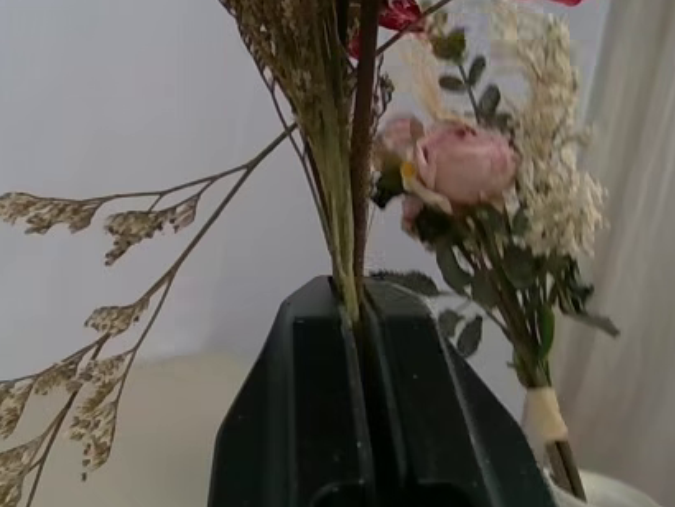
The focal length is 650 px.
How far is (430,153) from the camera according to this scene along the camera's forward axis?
33.0cm

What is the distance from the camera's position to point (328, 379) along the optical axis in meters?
0.071

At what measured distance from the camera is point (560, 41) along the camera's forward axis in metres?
0.292

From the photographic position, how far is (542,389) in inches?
12.65

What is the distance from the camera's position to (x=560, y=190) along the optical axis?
305 mm

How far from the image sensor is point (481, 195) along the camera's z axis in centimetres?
32.2

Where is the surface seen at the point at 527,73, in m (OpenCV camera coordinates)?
(0.089, -0.085, 0.312)

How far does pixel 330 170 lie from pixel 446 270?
272mm

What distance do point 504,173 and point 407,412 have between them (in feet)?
0.863

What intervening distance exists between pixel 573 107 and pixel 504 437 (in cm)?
26.2

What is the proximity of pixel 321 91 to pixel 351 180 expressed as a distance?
0.54 inches

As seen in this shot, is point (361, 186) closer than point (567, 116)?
Yes

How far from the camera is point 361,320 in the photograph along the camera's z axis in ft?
0.274

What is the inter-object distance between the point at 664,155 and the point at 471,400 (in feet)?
4.708

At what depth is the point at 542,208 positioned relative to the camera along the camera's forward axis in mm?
310

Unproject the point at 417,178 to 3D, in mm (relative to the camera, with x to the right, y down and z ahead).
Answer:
(41, -39, 342)

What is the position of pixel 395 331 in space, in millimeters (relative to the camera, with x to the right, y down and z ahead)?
(7, 9, 77)

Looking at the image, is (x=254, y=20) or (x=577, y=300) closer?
(x=254, y=20)

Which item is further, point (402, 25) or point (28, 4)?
point (28, 4)

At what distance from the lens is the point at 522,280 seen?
326 mm

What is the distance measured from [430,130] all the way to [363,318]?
0.876 ft

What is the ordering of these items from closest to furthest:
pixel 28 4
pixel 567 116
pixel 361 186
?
pixel 361 186, pixel 567 116, pixel 28 4

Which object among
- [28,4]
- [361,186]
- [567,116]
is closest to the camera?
[361,186]
